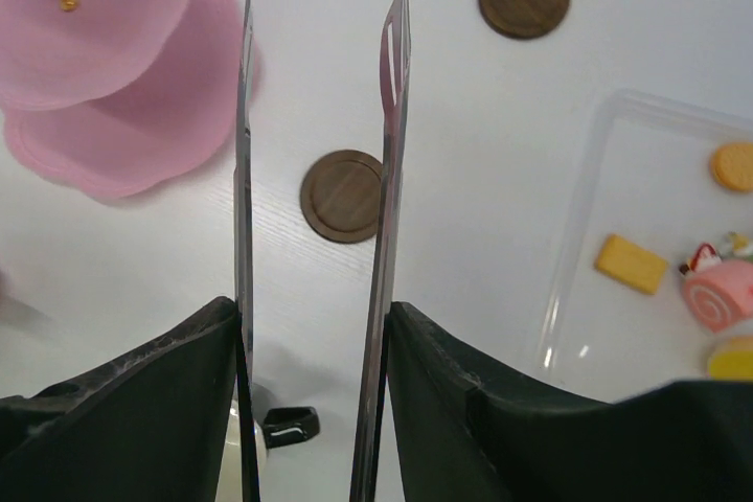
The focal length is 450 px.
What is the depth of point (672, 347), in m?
0.401
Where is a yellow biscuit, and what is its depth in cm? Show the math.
Location: (632, 263)
Edge pixels: (601, 249), (661, 280)
Size in the image = √((661 - 601)² + (280 - 249)²) = 68 px
True size ≈ 5.8 cm
Depth = focal length · true size / size in the image = 450 · 5.8 / 68 = 38.4 cm
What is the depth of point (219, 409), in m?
0.119
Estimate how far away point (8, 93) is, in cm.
32.6
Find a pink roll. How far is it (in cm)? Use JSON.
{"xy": [724, 293], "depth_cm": 35.6}
